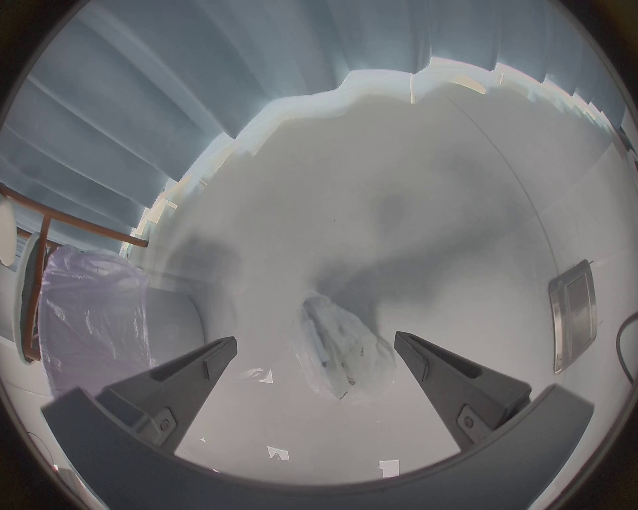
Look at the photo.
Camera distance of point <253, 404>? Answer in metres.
About 0.183 metres
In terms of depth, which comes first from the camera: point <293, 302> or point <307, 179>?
Point <293, 302>
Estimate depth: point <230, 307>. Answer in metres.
About 0.237 metres
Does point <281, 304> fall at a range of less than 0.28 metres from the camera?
Yes
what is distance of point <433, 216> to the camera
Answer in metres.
About 0.165 metres
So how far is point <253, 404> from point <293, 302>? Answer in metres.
About 0.163 metres
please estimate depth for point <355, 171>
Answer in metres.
About 0.217 metres
